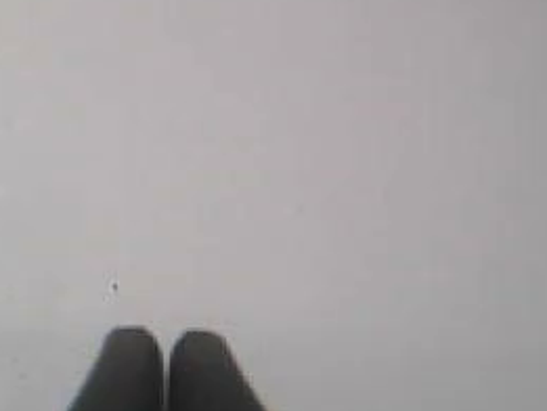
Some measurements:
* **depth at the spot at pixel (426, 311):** 33.0 centimeters
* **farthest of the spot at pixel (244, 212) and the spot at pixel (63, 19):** the spot at pixel (63, 19)
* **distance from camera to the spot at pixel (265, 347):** 31.2 centimeters
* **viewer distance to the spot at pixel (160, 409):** 9.8 centimeters
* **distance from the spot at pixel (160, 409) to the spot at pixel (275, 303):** 23.3 centimeters
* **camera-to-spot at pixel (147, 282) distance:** 33.7 centimeters
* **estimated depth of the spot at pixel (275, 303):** 33.1 centimeters
